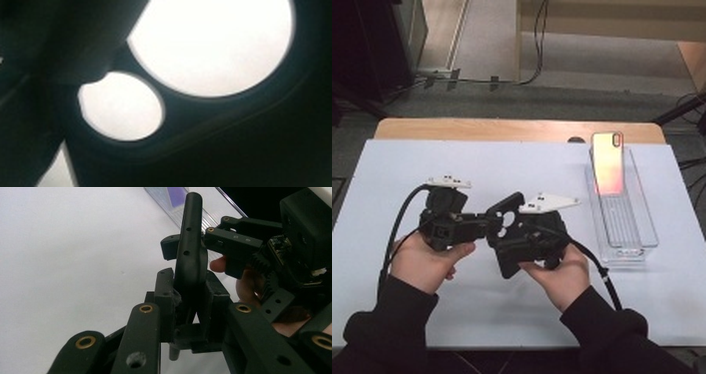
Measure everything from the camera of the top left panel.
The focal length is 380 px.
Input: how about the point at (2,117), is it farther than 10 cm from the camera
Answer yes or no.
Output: no
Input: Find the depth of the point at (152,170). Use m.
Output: 0.090 m
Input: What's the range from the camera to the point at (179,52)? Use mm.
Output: 269 mm
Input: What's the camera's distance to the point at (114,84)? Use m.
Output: 0.266 m
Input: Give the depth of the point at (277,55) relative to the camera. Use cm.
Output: 24.9 cm
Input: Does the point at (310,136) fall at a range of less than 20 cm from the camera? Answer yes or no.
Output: yes
